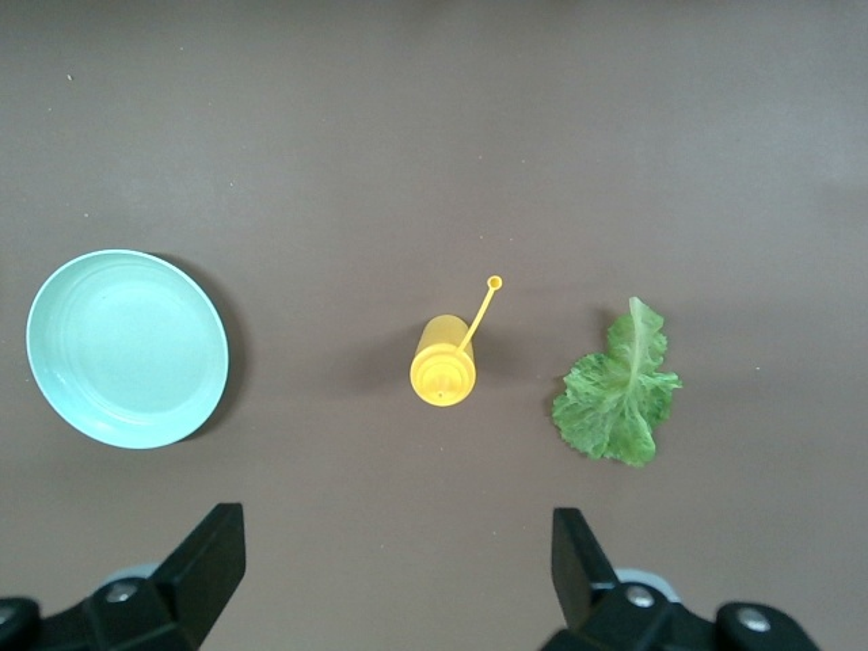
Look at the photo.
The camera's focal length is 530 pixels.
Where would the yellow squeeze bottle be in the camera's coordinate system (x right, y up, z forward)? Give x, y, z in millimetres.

(3, -29, 370)

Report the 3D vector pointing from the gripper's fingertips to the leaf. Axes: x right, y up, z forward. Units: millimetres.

(184, -10, 343)

